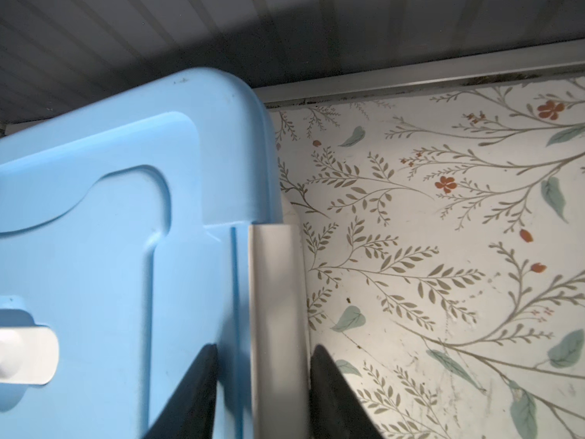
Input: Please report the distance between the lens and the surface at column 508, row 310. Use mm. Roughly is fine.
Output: 223 mm
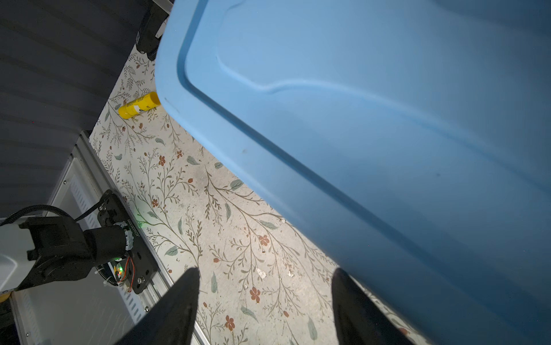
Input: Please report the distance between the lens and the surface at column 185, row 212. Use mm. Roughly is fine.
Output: 342 mm
